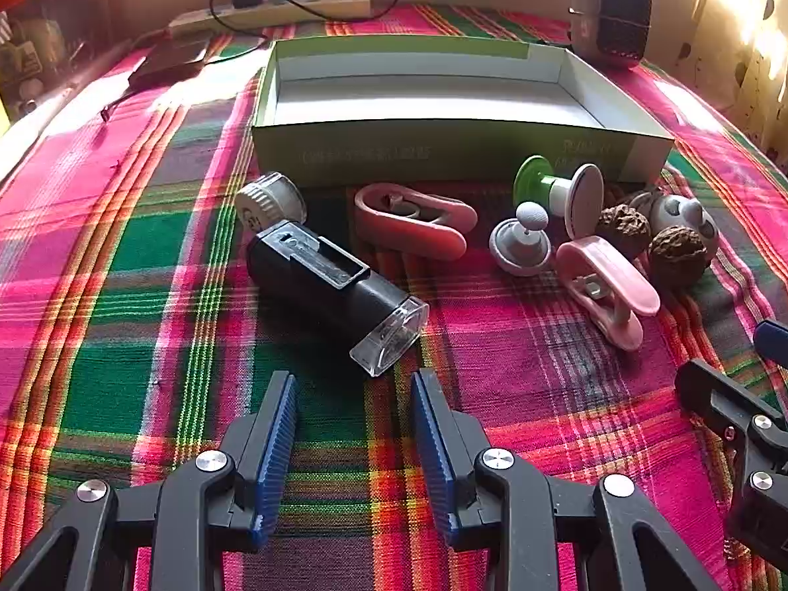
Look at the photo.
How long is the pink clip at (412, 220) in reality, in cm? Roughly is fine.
around 5cm
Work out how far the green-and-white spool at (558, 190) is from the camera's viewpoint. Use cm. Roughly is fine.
It's roughly 15cm from the lens.
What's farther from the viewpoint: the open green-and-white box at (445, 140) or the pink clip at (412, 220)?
The open green-and-white box is further away.
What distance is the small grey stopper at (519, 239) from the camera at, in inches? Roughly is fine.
Estimated at 6in.
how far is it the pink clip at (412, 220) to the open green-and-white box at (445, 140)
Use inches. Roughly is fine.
It's about 2in.
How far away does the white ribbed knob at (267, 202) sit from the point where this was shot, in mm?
Roughly 154mm from the viewpoint.
